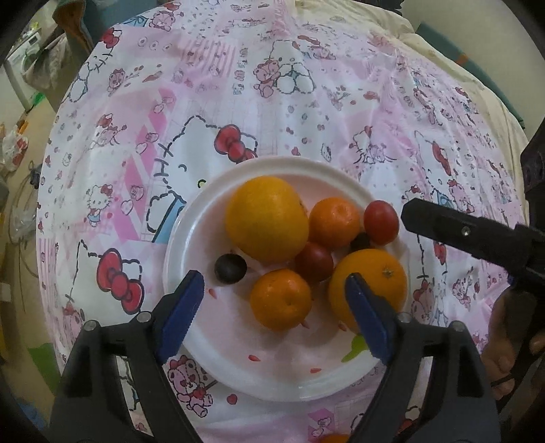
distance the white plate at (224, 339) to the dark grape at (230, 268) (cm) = 5.3
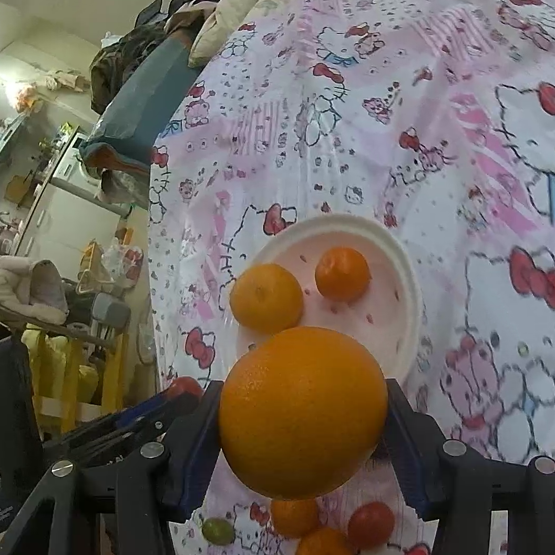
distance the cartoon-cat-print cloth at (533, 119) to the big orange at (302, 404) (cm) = 27.0
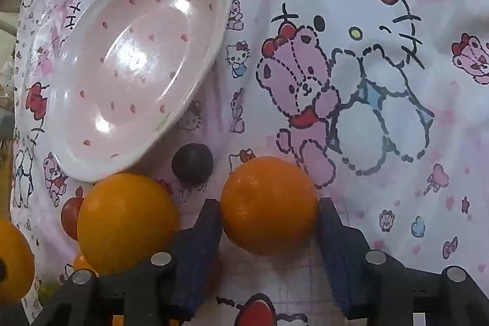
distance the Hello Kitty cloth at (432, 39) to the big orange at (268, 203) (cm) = 12.4
